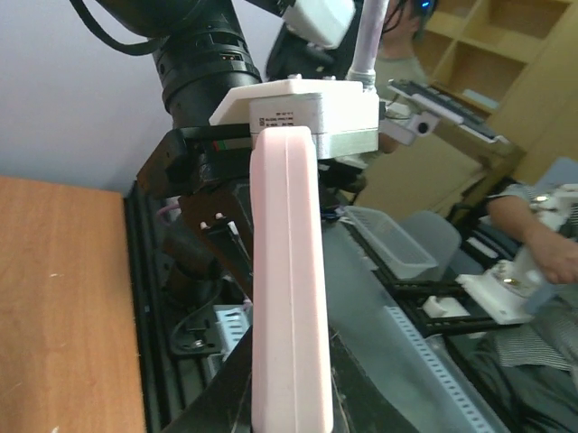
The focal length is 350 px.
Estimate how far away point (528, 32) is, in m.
3.093
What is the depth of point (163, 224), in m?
0.640
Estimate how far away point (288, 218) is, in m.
0.076
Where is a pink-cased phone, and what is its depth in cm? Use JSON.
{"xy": [292, 365], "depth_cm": 6.5}
